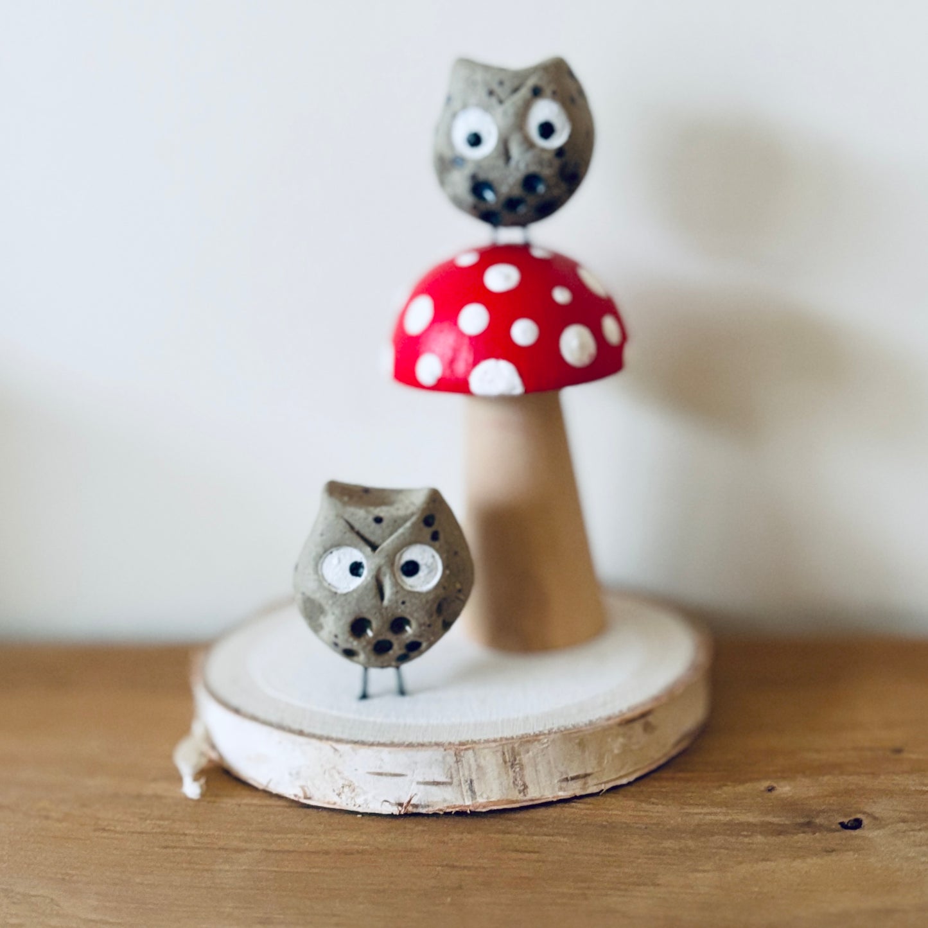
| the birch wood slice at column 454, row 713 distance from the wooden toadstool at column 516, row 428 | 6.3cm |
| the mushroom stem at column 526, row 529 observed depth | 33.3cm |
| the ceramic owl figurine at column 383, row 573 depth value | 30.0cm |
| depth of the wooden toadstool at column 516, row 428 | 33.1cm |
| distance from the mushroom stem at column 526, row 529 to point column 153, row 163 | 12.5cm |
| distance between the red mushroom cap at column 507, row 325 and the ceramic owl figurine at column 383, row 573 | 5.5cm |
